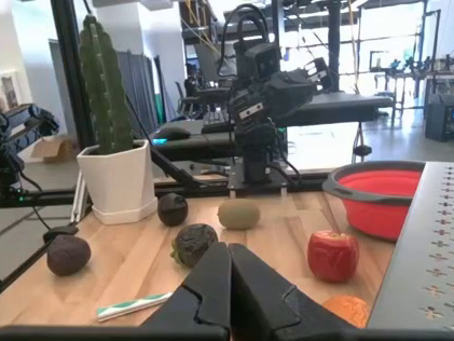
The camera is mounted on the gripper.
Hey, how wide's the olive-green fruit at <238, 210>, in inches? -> 2.7 inches
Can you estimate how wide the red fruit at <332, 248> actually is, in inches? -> 2.3 inches
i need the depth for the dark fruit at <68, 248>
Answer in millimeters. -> 489 millimeters
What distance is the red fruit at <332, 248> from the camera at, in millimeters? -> 405 millimeters
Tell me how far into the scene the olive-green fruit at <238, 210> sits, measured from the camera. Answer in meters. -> 0.583 meters
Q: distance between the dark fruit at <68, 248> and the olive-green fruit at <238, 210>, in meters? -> 0.271 meters
